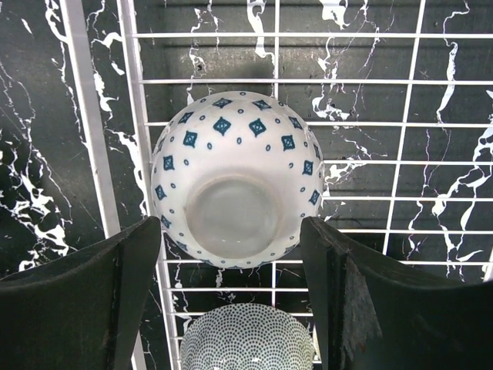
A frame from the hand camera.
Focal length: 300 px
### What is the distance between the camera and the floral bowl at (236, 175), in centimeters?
Approx. 15.0 cm

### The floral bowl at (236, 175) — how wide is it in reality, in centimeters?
Approx. 9.8 cm

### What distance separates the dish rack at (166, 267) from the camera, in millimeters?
Approx. 234 mm

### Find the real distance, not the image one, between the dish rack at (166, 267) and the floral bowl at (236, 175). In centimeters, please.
Approx. 12.3 cm

